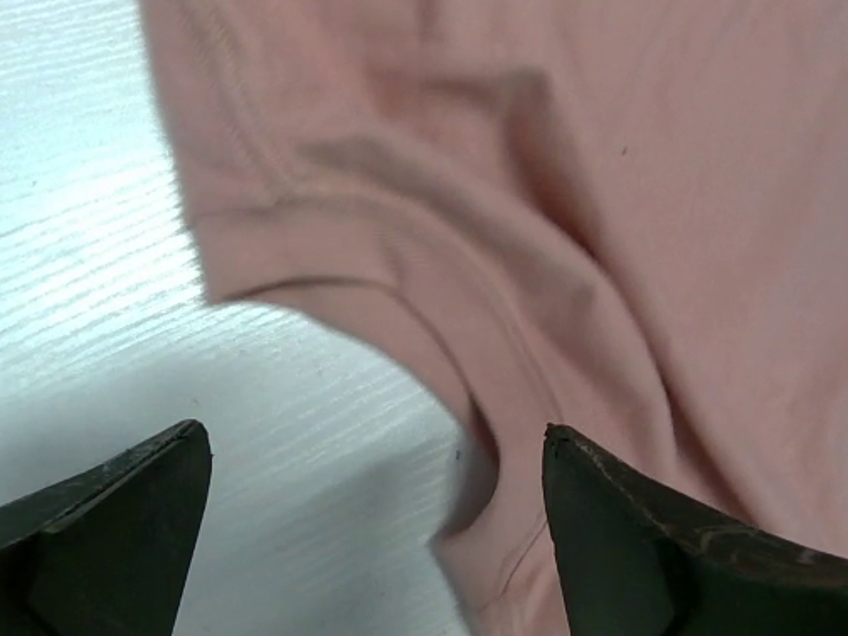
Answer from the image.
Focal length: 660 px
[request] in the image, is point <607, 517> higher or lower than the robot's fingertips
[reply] Point <607, 517> is lower in the image.
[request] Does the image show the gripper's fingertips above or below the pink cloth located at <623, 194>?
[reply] In the image, the gripper's fingertips are below the pink cloth located at <623, 194>.
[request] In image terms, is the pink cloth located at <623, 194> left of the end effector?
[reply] No.
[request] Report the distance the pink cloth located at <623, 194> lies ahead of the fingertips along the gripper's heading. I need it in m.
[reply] Close to 0.110 metres.
